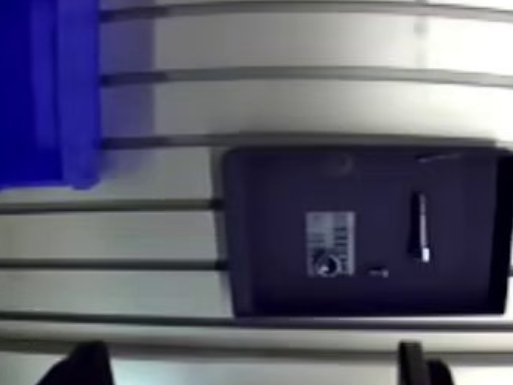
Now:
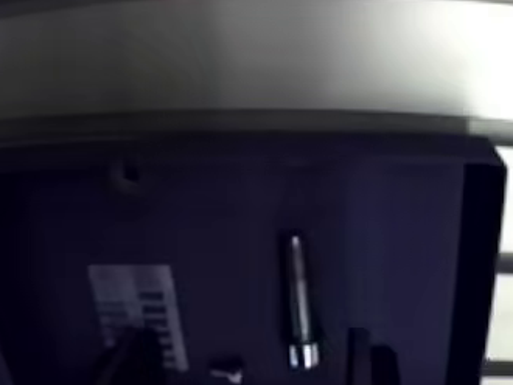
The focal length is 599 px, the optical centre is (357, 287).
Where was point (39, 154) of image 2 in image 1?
[297, 148]
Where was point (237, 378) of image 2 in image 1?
[385, 273]
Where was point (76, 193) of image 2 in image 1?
[306, 172]
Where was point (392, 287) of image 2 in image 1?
[467, 222]
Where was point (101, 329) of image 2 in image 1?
[307, 251]
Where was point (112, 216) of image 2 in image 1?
[326, 185]
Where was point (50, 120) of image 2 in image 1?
[290, 134]
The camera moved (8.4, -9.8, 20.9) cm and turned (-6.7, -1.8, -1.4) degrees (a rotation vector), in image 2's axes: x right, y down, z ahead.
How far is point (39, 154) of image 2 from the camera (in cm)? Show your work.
Match in image 1: (297, 148)
Lens distortion: too large to triangulate
Depth: about 18.2 cm
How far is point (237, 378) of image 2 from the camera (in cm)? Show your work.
Match in image 1: (385, 273)
Lens distortion: small
Corrected for the turn = (385, 273) rotated by (6.7, 1.8, 1.4) degrees = (405, 203)
Parallax in y = 203 - 378 = -175 px
Pixels from centre = 203 - 287 = -84 px
Depth = (focal length * move down - pixels from centre * move ahead) / parallax = (599 * (-9.8) - (-84) * 20.9) / (-175) = (-5870.2 - (-1755.6)) / (-175) = -4114.6 / (-175) = 23.5 cm
